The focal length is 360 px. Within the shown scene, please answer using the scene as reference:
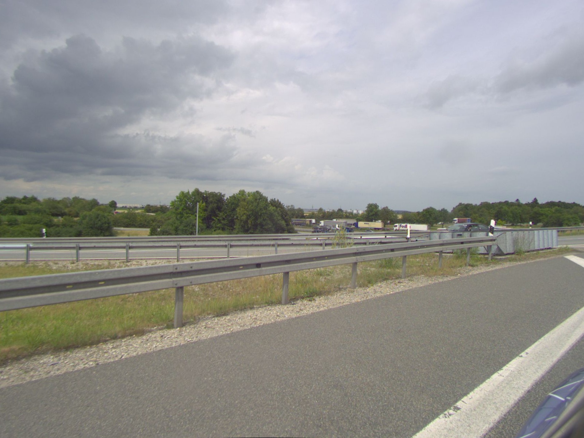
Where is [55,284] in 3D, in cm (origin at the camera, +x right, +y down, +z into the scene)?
(-612, 164, 903)

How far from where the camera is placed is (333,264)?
271 inches

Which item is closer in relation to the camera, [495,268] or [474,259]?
[495,268]

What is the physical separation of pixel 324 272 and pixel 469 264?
4844 mm

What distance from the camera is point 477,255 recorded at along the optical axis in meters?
14.0

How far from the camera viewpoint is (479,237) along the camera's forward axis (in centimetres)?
1199

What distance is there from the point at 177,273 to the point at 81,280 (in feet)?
10.00

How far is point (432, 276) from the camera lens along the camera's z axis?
910 cm

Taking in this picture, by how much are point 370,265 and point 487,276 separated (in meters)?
3.63

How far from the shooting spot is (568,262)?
40.0 feet

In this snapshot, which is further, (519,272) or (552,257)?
(552,257)

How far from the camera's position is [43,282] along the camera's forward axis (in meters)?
9.42

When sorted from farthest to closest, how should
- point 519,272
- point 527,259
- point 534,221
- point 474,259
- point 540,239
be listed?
1. point 534,221
2. point 540,239
3. point 527,259
4. point 474,259
5. point 519,272

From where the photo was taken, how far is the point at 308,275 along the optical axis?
9789 millimetres

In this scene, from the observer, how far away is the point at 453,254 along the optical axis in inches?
599

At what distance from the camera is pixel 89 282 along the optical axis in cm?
990

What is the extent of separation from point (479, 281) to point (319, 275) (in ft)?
12.1

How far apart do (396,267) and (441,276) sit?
2073 millimetres

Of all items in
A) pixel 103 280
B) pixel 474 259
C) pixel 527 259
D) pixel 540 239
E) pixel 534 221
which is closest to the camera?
pixel 103 280

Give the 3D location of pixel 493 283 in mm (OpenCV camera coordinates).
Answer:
(4341, 1334, 8156)

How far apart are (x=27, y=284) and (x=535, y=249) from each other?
19.3 metres

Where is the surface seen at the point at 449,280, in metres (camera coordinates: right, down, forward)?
(3.52, 1.33, 8.41)

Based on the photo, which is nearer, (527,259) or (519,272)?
(519,272)
